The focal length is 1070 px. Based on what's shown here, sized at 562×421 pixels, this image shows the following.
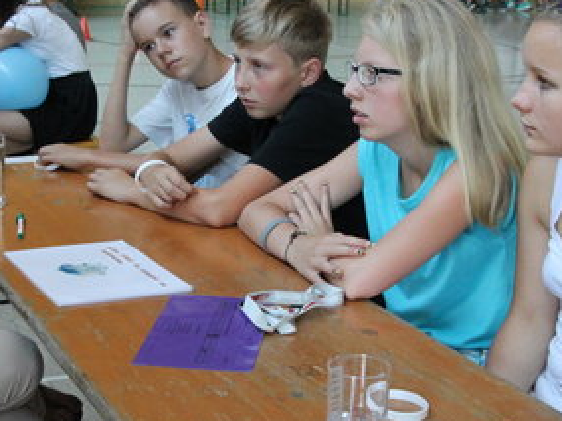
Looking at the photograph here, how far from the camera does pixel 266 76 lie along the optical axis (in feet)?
8.12

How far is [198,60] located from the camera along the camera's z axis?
293 cm

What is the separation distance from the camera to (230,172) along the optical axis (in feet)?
9.24

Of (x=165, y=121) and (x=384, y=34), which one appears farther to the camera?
(x=165, y=121)

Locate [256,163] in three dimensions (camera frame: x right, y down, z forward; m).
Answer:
(-0.05, -0.10, 2.33)

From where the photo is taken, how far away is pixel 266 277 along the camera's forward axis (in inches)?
73.0

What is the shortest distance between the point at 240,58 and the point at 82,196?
1.64ft

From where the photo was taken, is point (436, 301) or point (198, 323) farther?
point (436, 301)

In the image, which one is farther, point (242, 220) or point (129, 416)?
point (242, 220)

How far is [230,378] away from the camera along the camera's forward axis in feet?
4.58

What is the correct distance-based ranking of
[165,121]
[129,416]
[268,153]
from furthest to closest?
[165,121] > [268,153] > [129,416]

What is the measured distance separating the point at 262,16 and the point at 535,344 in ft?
3.41

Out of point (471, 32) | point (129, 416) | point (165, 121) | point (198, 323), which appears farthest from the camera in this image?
point (165, 121)

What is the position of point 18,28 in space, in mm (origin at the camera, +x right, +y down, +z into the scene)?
(-1106, -768, 4475)

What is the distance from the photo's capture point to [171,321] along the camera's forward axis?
1601 mm

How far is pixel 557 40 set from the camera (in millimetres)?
1657

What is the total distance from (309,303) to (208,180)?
49.6 inches

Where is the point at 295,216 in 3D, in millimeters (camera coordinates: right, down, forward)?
(29, 12, 2110)

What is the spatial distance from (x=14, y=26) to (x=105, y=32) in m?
7.87

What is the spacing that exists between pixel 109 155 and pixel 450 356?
1369 mm

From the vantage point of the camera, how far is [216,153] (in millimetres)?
2754

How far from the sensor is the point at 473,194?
6.19 feet

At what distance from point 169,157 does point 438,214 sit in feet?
3.39
